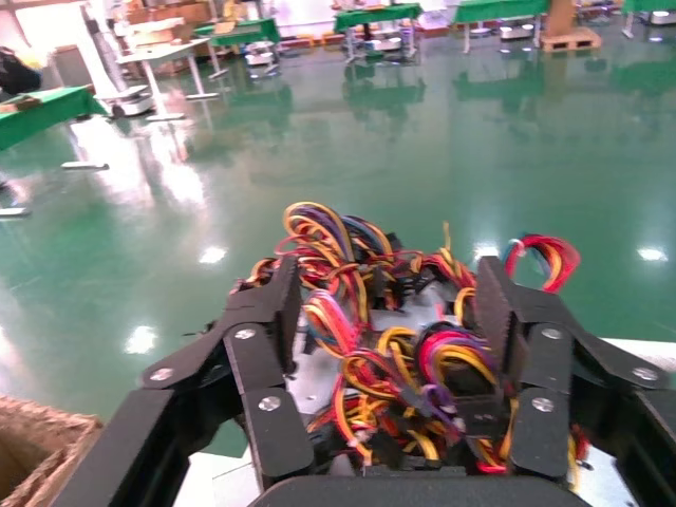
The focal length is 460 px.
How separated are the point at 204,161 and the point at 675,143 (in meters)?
3.603

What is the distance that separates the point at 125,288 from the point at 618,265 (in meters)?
2.514

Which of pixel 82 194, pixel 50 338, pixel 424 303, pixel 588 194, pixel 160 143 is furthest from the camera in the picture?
pixel 160 143

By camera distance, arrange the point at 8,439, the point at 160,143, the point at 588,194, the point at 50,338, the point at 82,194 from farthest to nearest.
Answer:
the point at 160,143 > the point at 82,194 > the point at 588,194 > the point at 50,338 > the point at 8,439

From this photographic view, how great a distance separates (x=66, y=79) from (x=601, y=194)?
7.522 metres

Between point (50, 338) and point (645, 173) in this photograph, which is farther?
point (645, 173)

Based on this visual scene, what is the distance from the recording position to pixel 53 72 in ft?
22.856

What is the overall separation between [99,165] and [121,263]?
6.486 ft

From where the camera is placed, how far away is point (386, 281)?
0.392 m

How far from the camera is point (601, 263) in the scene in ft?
7.242

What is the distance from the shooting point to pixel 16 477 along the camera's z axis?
509 mm

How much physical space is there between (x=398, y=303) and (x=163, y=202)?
10.860 ft

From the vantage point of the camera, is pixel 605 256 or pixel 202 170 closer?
pixel 605 256

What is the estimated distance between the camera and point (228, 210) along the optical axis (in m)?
3.117

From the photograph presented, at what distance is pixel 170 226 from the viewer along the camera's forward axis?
3036 mm

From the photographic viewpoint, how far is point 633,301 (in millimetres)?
1970

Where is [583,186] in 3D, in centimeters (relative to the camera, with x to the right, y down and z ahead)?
(153.4, -41.9, 279.9)

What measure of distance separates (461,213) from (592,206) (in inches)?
29.55

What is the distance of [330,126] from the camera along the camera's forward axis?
4352mm

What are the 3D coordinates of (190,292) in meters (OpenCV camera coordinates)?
(-0.745, 0.196, 2.372)

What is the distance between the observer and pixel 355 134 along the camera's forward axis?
4.093 m

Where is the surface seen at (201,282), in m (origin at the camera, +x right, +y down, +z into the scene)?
(-0.710, 0.152, 2.436)

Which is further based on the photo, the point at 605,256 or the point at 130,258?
the point at 130,258
